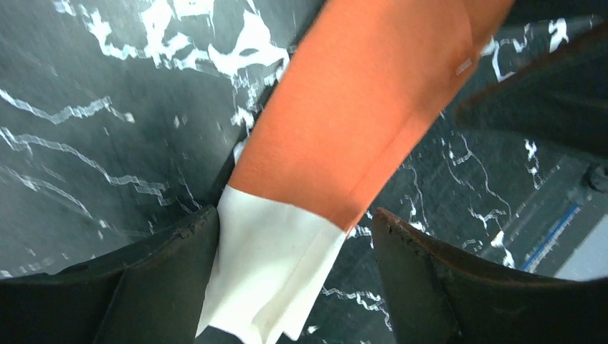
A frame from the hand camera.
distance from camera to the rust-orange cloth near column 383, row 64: 147 mm
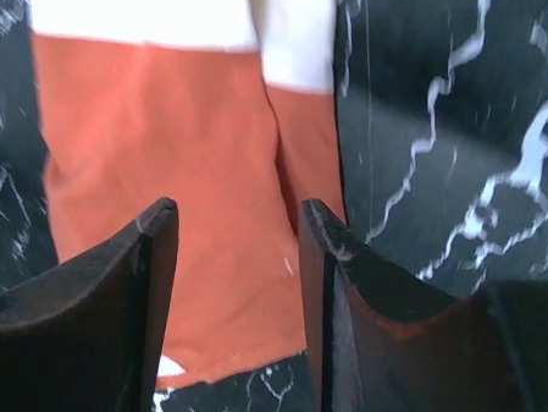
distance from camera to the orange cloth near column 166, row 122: 254 mm
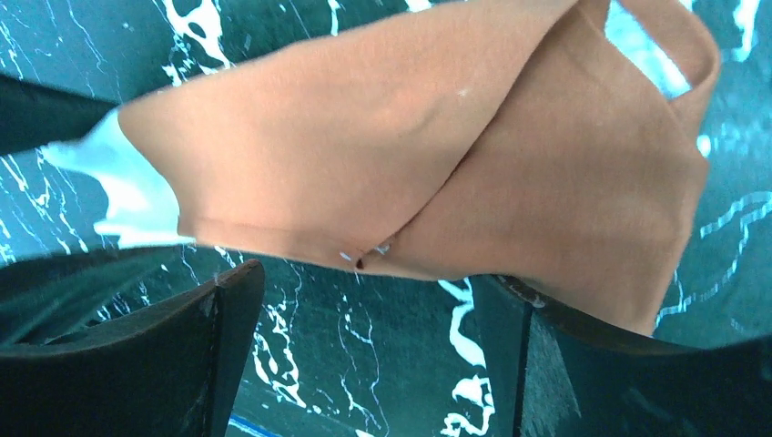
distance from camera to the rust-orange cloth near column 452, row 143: 127 mm
